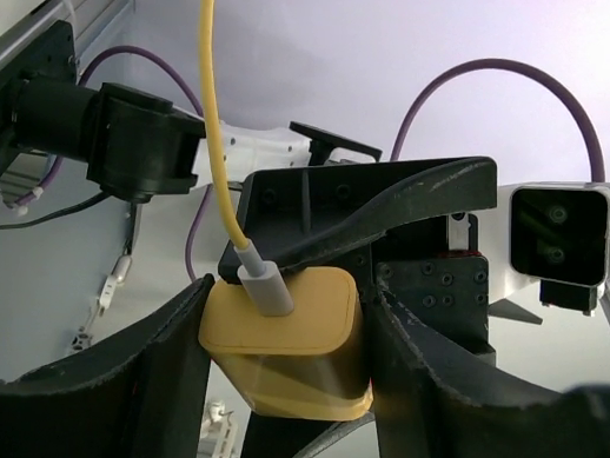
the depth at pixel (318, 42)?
Depth: 61.6 cm.

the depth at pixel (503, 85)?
Depth: 62.8 cm.

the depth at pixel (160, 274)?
Depth: 121.0 cm.

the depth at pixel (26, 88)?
Depth: 36.6 cm.

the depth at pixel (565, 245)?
Depth: 19.7 cm.

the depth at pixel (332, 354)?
Depth: 11.0 cm.

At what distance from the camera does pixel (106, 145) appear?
36.5 cm or so.

